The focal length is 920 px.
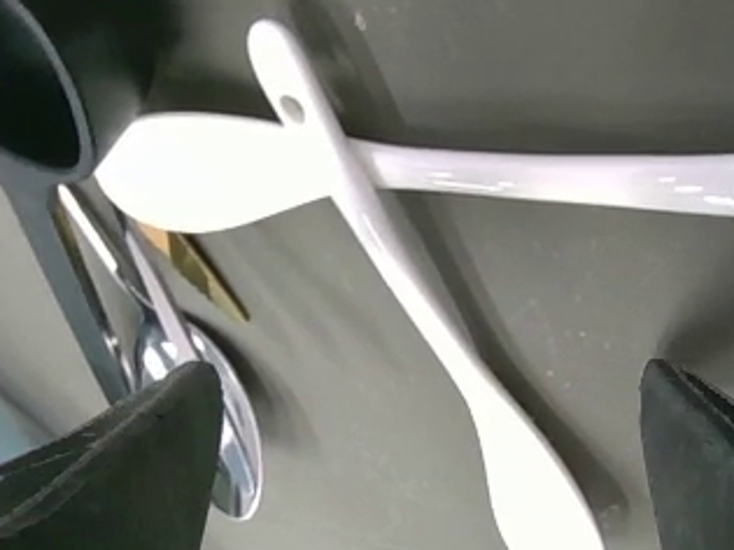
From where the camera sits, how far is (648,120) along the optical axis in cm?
12.0

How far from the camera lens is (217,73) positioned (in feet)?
0.51

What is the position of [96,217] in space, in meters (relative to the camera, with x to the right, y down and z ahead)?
(-0.058, -0.012, 0.204)

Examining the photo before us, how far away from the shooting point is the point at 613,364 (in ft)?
0.51

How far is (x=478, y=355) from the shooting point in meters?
0.17

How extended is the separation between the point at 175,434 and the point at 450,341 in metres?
0.06

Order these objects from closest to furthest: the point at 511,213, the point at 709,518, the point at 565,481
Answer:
the point at 709,518 < the point at 511,213 < the point at 565,481

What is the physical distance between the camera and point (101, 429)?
0.11 m

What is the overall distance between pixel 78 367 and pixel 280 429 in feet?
0.23

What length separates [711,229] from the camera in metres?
0.13

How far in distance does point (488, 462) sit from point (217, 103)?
0.09 m

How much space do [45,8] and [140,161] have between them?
0.04m

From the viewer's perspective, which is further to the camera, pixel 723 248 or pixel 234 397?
pixel 234 397

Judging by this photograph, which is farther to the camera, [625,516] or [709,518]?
[625,516]

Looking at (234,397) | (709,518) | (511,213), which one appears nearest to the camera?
(709,518)

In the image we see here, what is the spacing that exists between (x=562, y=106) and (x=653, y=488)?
0.197 ft

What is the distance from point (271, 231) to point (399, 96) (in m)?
0.05

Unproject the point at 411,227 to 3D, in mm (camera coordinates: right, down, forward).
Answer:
(8, -8, 156)

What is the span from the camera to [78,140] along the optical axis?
0.15m

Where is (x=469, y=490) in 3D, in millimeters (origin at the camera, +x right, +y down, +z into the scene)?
(23, 48, 204)

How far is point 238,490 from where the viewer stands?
217 mm

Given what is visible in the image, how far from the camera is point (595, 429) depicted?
6.60 inches

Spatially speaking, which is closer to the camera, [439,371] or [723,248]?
[723,248]
